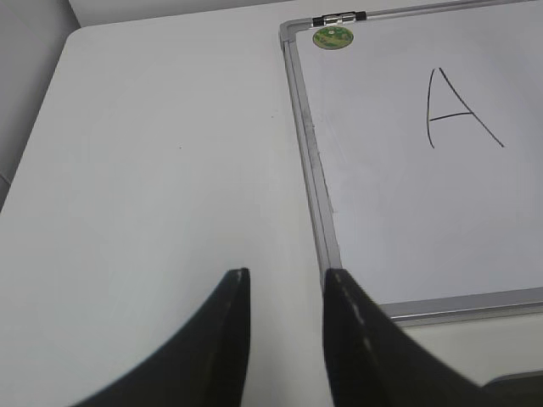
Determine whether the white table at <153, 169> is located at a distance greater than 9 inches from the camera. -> yes
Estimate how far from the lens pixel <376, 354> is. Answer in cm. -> Depth: 7.6 centimetres.
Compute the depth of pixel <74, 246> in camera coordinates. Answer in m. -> Estimated at 0.409 metres.
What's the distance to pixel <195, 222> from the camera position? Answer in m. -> The camera is 0.413 metres from pixel <195, 222>.
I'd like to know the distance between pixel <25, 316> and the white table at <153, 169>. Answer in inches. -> 7.3 inches or so.
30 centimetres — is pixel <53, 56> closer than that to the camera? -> no
